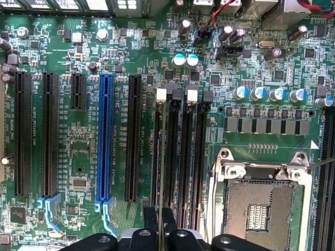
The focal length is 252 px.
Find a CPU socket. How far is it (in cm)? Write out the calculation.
Location: (263, 208)
Edges: (206, 200), (310, 207)
Apparent size = √((310 - 206)² + (207 - 200)²) = 104 px
Real size ≈ 7.8 cm
Depth = focal length · real size / apparent size = 252 · 7.8 / 104 = 18.9 cm
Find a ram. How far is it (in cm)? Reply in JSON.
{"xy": [160, 153], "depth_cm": 18.3}
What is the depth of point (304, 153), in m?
0.18
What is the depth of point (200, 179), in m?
0.18
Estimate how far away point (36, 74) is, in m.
0.18
